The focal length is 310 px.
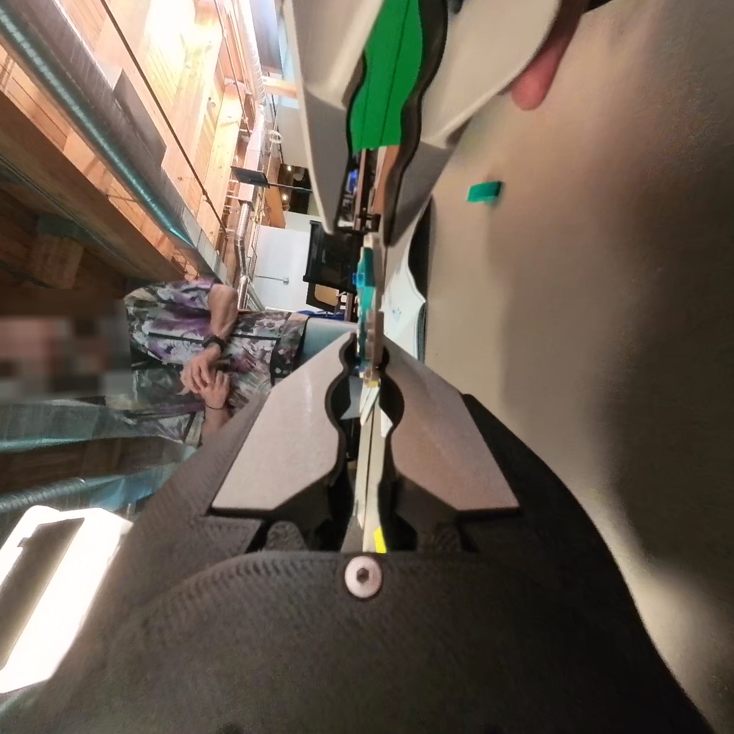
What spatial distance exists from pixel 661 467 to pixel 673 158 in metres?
0.079

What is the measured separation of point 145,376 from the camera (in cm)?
107.9

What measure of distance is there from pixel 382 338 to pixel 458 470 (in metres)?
0.054

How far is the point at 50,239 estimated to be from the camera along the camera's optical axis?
2.735m

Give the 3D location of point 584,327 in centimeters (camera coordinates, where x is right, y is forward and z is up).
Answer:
(7.2, 10.2, 1.3)

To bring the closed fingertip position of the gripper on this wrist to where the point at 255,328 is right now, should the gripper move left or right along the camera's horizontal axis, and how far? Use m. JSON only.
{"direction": "left", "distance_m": 0.399}

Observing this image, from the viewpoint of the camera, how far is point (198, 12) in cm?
477.0

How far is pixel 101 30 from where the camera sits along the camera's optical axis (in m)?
3.112

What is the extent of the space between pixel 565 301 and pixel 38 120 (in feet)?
14.280

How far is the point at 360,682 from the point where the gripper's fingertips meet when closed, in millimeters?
125

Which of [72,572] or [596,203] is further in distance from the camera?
[72,572]

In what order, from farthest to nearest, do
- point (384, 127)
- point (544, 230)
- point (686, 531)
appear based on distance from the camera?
point (384, 127) > point (544, 230) > point (686, 531)

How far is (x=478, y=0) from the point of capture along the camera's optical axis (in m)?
0.090

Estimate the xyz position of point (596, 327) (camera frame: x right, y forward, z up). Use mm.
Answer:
(73, 98, 13)

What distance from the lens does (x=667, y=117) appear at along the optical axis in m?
0.082

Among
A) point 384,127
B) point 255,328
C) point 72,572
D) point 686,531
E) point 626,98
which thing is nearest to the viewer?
point 686,531

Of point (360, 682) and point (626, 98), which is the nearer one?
point (360, 682)

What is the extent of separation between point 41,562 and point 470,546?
0.685 metres

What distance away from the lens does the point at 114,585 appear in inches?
2.06

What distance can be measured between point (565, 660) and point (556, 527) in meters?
0.023

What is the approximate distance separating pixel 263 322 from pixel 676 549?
45.82 inches

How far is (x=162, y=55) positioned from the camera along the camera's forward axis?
13.464ft

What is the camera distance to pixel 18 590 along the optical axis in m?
0.433

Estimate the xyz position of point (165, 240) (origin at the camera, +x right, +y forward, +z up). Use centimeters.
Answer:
(-272.9, 417.6, 171.8)

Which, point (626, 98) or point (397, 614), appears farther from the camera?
point (626, 98)

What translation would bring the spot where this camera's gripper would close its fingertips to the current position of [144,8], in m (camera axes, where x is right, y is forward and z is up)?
(-2.354, 3.103, 3.774)

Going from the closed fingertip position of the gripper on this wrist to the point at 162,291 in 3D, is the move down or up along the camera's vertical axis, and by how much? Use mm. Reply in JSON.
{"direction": "up", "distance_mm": 254}
